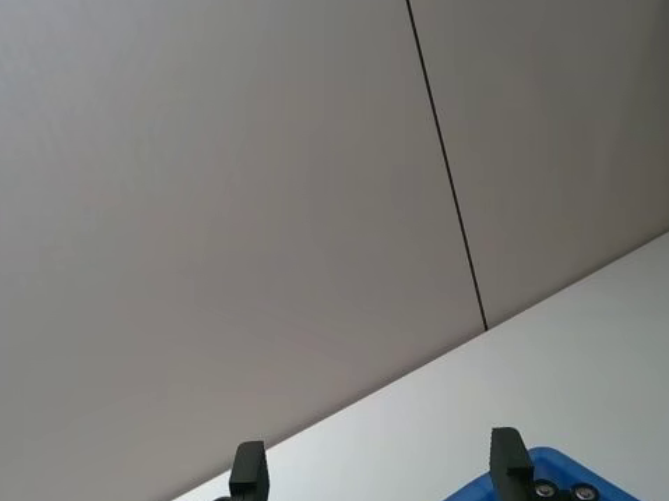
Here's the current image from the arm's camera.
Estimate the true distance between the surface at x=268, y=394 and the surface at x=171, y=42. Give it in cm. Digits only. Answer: 32.5
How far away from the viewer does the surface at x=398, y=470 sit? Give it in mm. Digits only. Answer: 451
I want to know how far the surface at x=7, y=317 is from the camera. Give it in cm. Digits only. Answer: 42.3
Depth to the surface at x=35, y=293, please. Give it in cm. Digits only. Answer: 43.0
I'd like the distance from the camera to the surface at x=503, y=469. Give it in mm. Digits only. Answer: 154
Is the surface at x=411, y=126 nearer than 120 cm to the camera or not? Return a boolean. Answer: True
